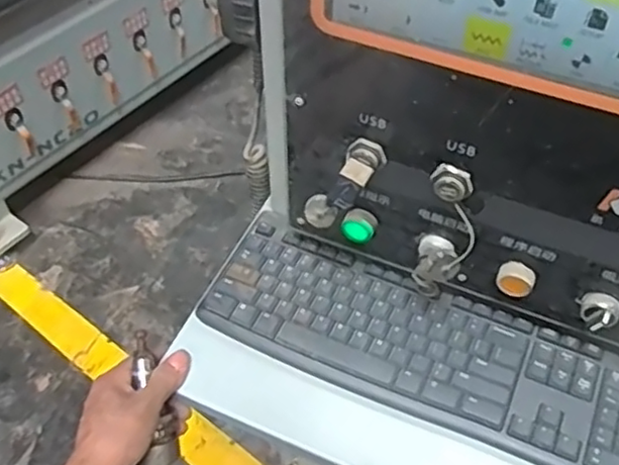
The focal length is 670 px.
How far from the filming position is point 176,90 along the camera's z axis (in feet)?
7.994

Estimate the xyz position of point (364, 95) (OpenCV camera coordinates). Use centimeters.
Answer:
(4.1, -10.2, 50.2)

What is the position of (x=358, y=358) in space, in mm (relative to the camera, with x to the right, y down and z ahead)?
(44, 112, 594)

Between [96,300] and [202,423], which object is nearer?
[202,423]

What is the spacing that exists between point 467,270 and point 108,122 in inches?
70.20

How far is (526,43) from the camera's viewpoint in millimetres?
426

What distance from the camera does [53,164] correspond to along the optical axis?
2.105 metres

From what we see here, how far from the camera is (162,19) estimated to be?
210.7 centimetres

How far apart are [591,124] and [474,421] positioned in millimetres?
260

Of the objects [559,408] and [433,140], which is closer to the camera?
[433,140]

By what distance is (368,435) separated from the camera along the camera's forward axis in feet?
1.956

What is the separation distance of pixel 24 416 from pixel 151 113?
1.164 metres

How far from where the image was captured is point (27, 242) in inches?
81.07

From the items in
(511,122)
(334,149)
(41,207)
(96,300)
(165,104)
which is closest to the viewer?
(511,122)

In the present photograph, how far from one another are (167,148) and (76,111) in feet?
1.503

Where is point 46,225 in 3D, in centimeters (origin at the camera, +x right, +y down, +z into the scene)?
(-81.6, -2.0, 210.0)

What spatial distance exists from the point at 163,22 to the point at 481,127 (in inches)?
72.03

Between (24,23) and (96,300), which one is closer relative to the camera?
(24,23)

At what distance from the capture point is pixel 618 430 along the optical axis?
54.8cm

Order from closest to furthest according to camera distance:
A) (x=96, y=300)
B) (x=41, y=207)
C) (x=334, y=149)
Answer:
(x=334, y=149)
(x=96, y=300)
(x=41, y=207)

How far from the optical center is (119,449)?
21.13 inches

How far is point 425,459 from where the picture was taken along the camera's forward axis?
592 mm

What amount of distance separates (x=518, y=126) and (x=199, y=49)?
203.7 cm
